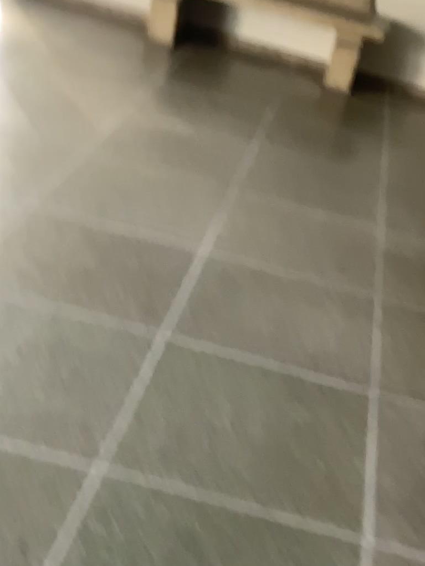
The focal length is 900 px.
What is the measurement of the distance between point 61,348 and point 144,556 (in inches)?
32.8

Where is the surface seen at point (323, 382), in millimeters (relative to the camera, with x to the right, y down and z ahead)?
(348, 310, 2782)

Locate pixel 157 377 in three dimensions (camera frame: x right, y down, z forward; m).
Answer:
(-0.16, 0.28, 2.62)

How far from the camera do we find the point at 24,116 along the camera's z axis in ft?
14.4

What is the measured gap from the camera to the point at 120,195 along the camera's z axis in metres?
3.75

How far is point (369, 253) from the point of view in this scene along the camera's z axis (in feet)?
12.3

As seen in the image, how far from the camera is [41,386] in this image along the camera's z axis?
97.5 inches

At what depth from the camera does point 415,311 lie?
11.0ft

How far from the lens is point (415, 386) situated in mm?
2873

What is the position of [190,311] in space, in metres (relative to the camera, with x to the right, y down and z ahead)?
(-0.07, 0.10, 3.00)

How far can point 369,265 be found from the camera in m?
3.64

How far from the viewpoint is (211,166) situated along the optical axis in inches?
169

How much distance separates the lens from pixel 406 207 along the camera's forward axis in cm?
433

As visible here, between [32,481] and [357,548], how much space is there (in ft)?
2.61
